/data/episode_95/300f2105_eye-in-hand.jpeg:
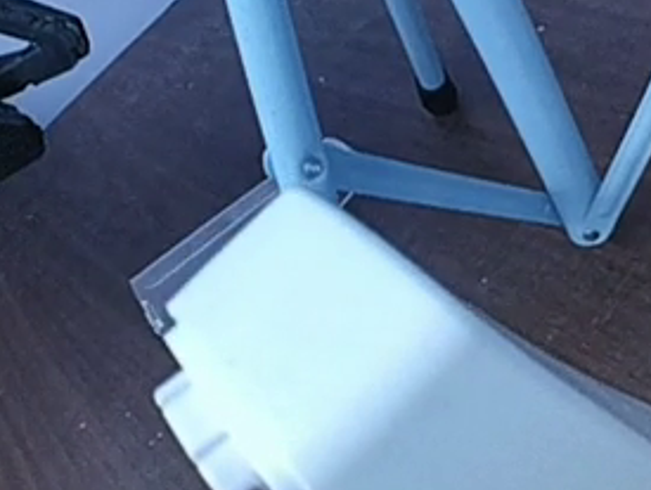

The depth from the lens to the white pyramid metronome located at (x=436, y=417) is 3 inches.
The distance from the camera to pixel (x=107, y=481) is 15 inches.
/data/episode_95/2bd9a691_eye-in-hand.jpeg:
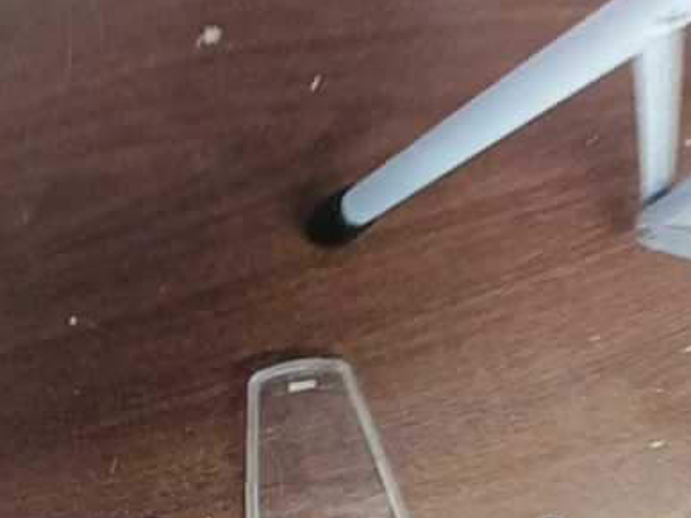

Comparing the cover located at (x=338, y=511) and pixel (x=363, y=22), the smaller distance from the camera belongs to the cover located at (x=338, y=511).
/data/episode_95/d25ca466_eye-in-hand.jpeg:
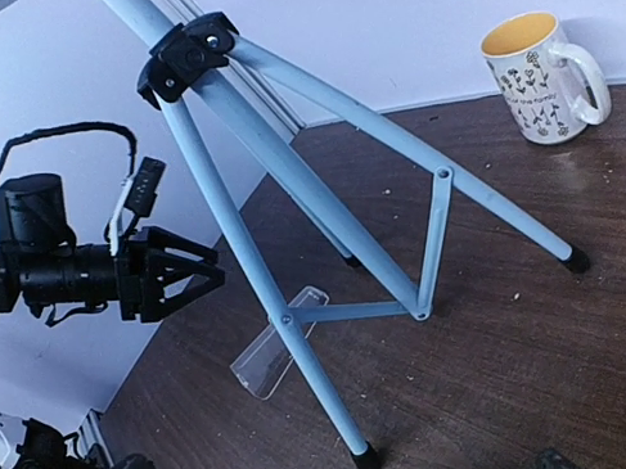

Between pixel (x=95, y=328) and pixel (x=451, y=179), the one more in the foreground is pixel (x=451, y=179).
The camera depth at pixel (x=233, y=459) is 16 inches.
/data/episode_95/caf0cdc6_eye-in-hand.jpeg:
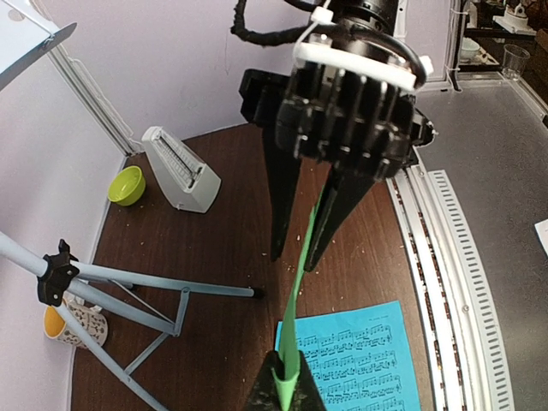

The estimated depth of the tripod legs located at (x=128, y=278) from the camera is 12 inches.
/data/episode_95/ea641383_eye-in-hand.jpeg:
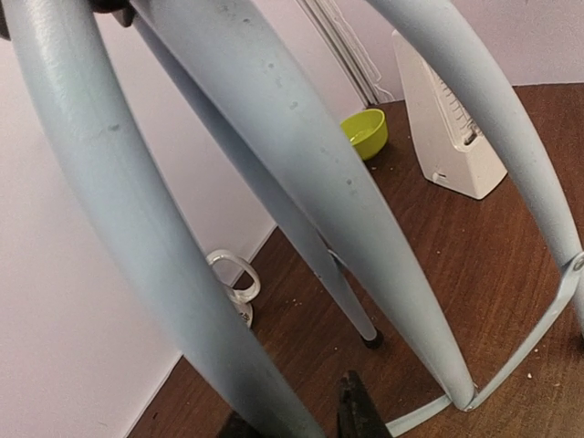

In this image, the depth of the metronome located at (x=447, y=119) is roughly 11 inches.
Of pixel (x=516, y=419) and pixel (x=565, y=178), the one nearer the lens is pixel (x=516, y=419).
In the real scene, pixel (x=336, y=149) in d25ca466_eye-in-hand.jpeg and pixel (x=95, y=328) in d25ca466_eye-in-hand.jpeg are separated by 21 inches, point to point.
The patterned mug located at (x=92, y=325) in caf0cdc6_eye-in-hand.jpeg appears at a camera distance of 18 inches.
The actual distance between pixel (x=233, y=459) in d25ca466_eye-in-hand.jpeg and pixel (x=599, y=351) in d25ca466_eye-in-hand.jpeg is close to 14 inches.
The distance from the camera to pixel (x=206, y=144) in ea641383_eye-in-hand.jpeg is 19 inches.
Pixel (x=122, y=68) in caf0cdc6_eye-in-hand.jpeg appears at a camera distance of 25 inches.
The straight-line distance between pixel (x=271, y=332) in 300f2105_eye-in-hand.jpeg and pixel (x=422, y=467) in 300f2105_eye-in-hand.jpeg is 1 inch.
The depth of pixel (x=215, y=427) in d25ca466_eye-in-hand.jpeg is 19 inches.
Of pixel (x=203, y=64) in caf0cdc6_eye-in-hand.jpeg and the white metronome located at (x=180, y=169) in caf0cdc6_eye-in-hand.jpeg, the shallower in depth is the white metronome located at (x=180, y=169) in caf0cdc6_eye-in-hand.jpeg.
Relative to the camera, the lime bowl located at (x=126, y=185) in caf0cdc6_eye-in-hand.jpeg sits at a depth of 28 inches.
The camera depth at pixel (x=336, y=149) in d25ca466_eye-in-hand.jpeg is 29 inches.
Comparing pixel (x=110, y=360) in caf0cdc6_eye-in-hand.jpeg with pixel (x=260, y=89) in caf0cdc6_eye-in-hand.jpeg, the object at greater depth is pixel (x=110, y=360) in caf0cdc6_eye-in-hand.jpeg.
